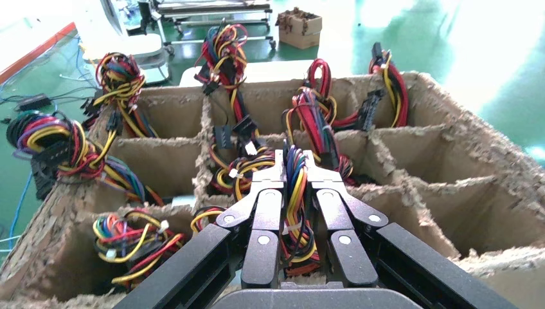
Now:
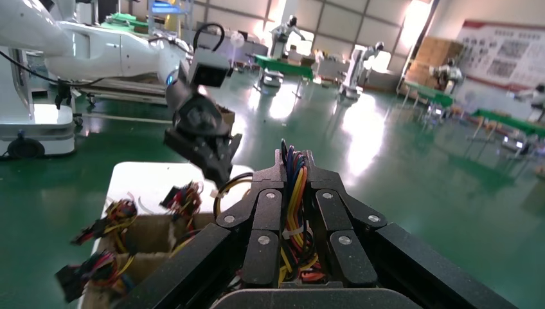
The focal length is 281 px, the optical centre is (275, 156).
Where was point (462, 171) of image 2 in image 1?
out of view
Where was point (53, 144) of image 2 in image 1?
[150, 72]
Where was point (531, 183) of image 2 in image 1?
out of view
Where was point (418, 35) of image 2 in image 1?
out of view
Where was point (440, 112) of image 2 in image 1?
out of view
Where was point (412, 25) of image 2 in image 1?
out of view
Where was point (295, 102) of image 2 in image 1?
out of view
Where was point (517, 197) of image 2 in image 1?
out of view
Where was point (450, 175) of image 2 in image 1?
out of view
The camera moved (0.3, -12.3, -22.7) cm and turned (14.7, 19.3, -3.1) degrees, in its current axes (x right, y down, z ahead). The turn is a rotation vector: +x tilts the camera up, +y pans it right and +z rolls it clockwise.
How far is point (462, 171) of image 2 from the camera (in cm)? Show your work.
In image 1: out of view, so can't triangulate
Depth: about 443.1 cm
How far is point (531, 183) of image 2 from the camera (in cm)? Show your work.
In image 1: out of view, so can't triangulate
Depth: about 474.1 cm
